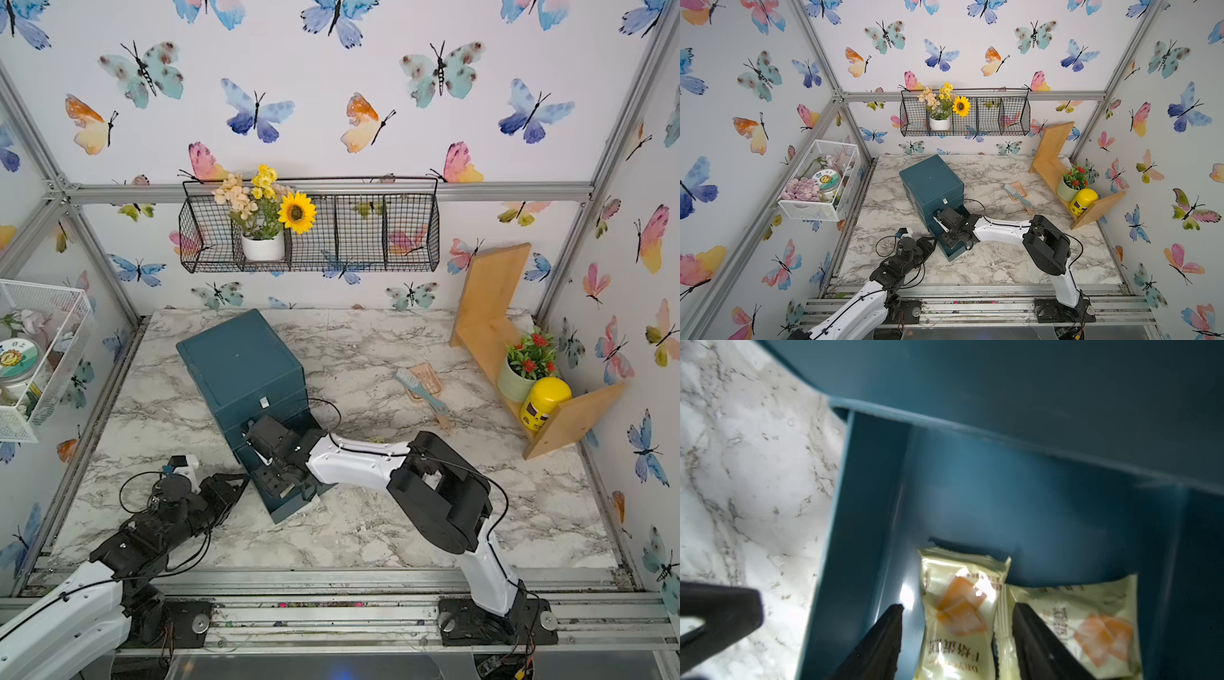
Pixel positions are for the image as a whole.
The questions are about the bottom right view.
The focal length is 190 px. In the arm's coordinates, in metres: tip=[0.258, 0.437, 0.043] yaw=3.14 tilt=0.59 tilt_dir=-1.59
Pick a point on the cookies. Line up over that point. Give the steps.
Cookies: pixel (959, 598)
Going straight down, the gripper lands at: (954, 615)
Offset right in the picture ≈ 0.003 m
Offset up in the picture ≈ 0.007 m
Picture right, in the arm's axes = (cos(yaw), sin(yaw)) = (cos(3.14), sin(3.14)) = (-1.000, 0.002)
Picture up, in the arm's axes = (-sin(yaw), cos(yaw)) = (-0.002, -1.000)
Move = offset right × picture right + offset up × picture up = 0.003 × (-1.000, 0.002) + 0.007 × (-0.002, -1.000) = (-0.003, -0.007) m
Target = tip + move = (0.258, 0.437) + (-0.003, -0.007) = (0.255, 0.430) m
Length of the move = √((-0.003)² + (-0.007)²) = 0.008 m
Lined up before moving (within 0.02 m)? 0.008 < 0.02, so yes
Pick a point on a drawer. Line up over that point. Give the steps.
Drawer: pixel (861, 505)
Going straight down, the gripper lands at: (954, 615)
Offset right in the picture ≈ -0.042 m
Offset up in the picture ≈ 0.050 m
Picture right, in the arm's axes = (cos(yaw), sin(yaw)) = (cos(3.14), sin(3.14)) = (-1.000, 0.002)
Picture up, in the arm's axes = (-sin(yaw), cos(yaw)) = (-0.002, -1.000)
Move = offset right × picture right + offset up × picture up = -0.042 × (-1.000, 0.002) + 0.050 × (-0.002, -1.000) = (0.042, -0.050) m
Target = tip + move = (0.258, 0.437) + (0.042, -0.050) = (0.300, 0.387) m
Length of the move = √(0.042² + (-0.050)²) = 0.065 m
Lined up before moving (within 0.02 m)? 0.065 ≥ 0.02, so no
